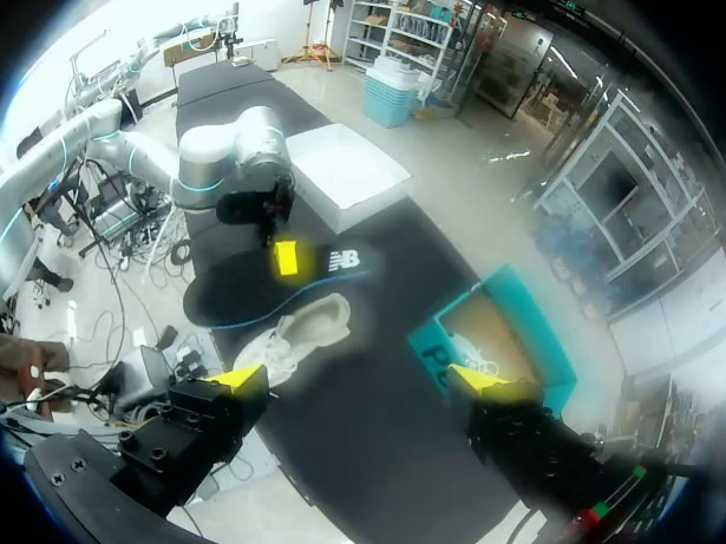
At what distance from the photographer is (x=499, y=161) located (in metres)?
2.639

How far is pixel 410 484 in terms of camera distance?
0.408m

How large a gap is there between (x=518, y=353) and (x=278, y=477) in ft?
3.816

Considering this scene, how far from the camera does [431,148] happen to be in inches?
94.96

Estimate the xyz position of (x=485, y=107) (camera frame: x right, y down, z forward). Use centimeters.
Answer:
(242.4, -325.3, 369.6)

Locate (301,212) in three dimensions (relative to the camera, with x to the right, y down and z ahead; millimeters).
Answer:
(-179, -173, 701)

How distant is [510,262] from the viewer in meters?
1.838

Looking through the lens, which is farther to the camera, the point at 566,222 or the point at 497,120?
the point at 497,120

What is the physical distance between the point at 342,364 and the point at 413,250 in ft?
1.214

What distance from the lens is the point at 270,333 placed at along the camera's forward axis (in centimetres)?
50.8

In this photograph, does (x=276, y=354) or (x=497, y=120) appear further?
(x=497, y=120)

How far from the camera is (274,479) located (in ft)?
2.715

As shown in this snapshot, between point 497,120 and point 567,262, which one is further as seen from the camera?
point 497,120

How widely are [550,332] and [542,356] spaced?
0.328 ft

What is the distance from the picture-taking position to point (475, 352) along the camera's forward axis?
501 millimetres

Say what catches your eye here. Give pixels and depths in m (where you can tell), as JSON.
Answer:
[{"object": "shoebox", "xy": [510, 334], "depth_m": 0.618}, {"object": "insole", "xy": [268, 296]}, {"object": "shoe", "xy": [303, 334], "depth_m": 0.489}]

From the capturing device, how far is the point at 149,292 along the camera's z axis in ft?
3.862

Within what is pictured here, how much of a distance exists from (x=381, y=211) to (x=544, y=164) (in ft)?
8.267
